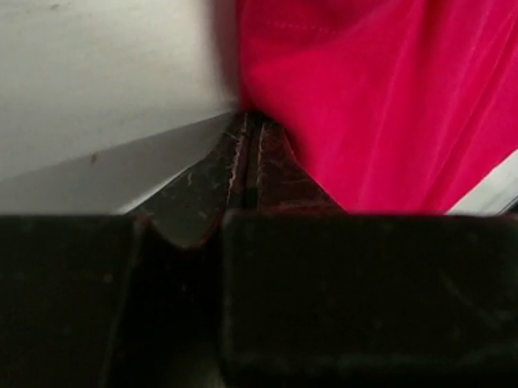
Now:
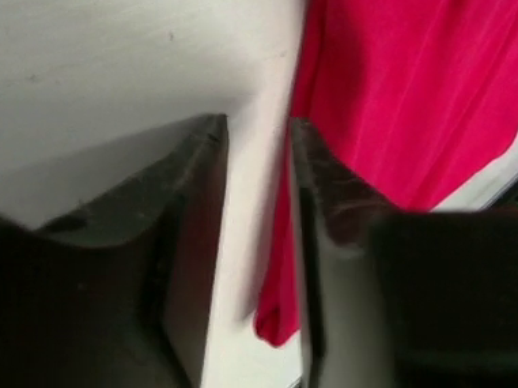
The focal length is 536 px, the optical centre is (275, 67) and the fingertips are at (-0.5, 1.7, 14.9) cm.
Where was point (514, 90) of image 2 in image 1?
out of view
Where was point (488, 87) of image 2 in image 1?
[495, 90]
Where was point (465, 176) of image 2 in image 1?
[479, 176]
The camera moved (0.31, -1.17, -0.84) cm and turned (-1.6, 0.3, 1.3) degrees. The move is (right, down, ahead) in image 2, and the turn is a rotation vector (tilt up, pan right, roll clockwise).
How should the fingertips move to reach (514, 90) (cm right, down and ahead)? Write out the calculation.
Match in image 1: out of view, so can't triangulate
Depth by eye ≈ 30.2 cm
Right of the camera = (x − centre x) × depth ÷ focal length = (514 − 275) × 30.2 ÷ 536 = 13.5 cm
Down from the camera = (y − centre y) × depth ÷ focal length = (90 − 67) × 30.2 ÷ 536 = 1.3 cm
From the fingertips = (right, down, depth) − fingertips = (13.5, 1.3, 30.2) − (-0.5, 1.7, 14.9) = (14.0, -0.4, 15.3) cm
Is that point where the fingertips would close? no
